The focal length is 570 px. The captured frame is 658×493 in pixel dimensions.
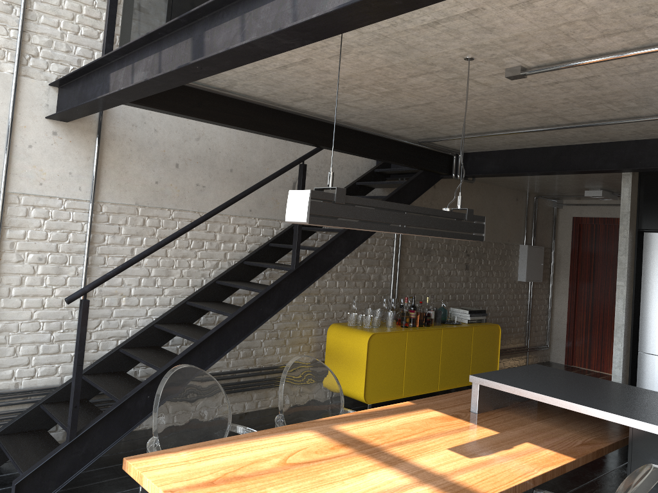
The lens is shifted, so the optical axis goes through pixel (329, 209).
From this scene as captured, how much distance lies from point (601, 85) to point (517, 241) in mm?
5336

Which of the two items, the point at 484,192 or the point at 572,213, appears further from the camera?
the point at 572,213

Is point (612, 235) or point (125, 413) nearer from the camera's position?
point (125, 413)

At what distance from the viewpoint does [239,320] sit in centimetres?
389

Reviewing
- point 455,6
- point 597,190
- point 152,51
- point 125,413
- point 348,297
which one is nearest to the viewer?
point 455,6

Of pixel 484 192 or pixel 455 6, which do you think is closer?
pixel 455 6

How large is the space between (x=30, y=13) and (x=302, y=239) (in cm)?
272

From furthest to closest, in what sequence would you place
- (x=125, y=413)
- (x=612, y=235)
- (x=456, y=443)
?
(x=612, y=235), (x=125, y=413), (x=456, y=443)

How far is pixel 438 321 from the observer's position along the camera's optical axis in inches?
236

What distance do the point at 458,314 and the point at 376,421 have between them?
392cm

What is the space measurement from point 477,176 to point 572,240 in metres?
4.26

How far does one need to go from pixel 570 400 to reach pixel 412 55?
5.78 ft

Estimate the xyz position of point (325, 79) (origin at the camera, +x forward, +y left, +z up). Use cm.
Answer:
(321, 2, 73)

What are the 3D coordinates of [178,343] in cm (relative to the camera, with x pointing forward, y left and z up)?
(458, 121, -108)

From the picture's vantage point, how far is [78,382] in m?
3.17

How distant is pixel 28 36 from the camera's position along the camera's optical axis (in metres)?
3.83

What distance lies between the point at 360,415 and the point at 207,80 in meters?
2.09

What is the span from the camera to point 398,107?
12.2 ft

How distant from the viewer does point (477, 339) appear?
6.25 metres

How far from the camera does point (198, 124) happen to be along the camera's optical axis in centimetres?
468

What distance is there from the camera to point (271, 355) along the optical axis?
205 inches

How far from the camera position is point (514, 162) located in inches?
191

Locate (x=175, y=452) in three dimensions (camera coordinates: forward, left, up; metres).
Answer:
(2.14, 0.58, -0.91)
